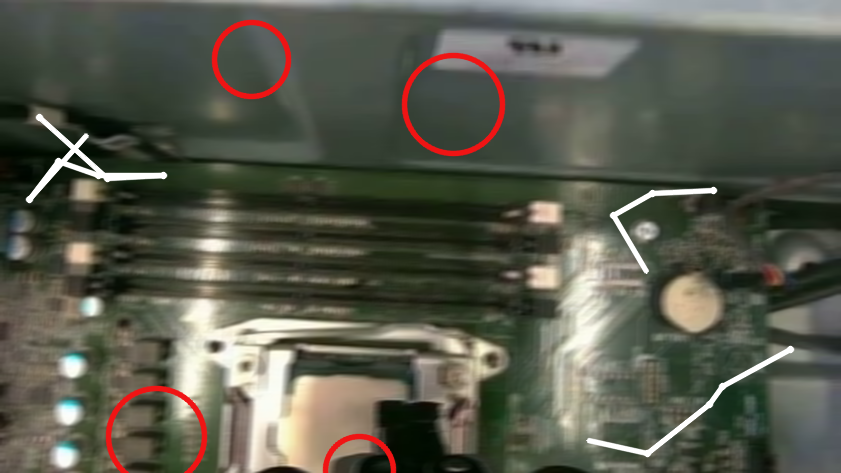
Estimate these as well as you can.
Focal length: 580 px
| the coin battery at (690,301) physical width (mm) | 21 |
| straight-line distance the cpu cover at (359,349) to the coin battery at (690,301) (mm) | 112 |
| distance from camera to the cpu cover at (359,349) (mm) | 194 |
